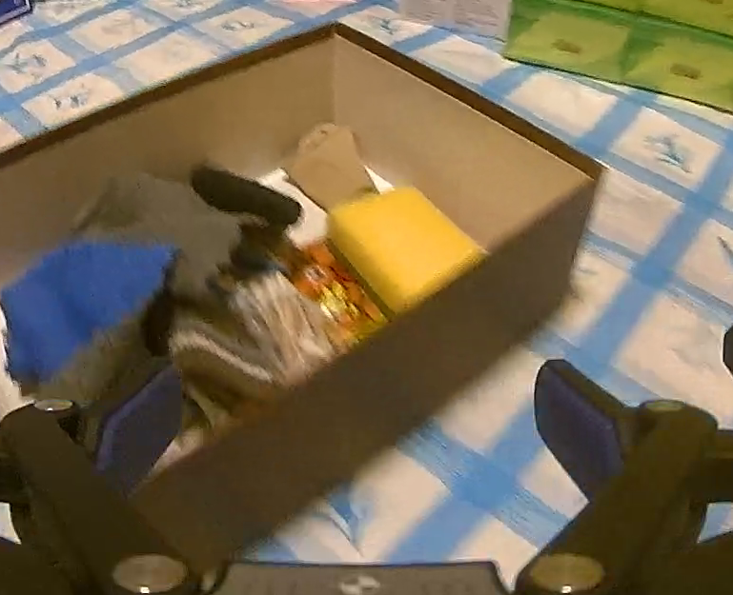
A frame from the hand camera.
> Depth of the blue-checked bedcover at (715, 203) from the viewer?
In this image, the depth of the blue-checked bedcover at (715, 203) is roughly 552 millimetres.
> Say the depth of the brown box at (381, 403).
Judging by eye, the brown box at (381, 403) is 349 millimetres from the camera.
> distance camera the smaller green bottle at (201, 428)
I can't tell, because I don't see any smaller green bottle.
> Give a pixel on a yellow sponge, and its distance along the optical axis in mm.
(405, 250), 447 millimetres
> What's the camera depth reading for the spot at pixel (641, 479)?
The spot at pixel (641, 479) sits 81 millimetres from the camera.
